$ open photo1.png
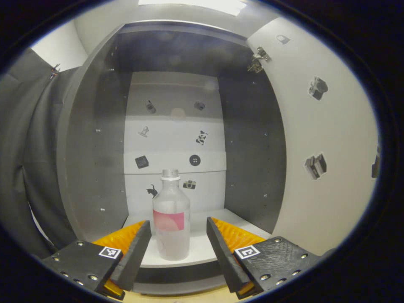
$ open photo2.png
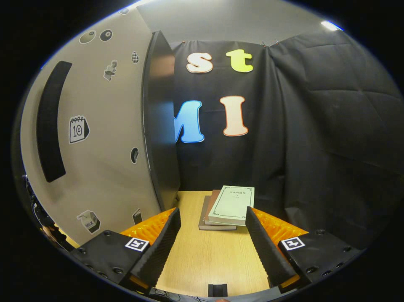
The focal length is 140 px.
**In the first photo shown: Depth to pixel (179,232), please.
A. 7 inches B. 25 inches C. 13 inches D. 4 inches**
A

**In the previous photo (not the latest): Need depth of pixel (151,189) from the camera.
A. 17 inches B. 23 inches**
A

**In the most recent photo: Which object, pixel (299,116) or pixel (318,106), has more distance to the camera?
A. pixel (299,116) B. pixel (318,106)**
A

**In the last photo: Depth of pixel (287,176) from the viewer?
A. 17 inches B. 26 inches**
B

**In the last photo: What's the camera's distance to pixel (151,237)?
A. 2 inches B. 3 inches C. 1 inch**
B

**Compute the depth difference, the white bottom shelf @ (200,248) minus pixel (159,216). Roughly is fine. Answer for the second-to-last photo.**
2 inches

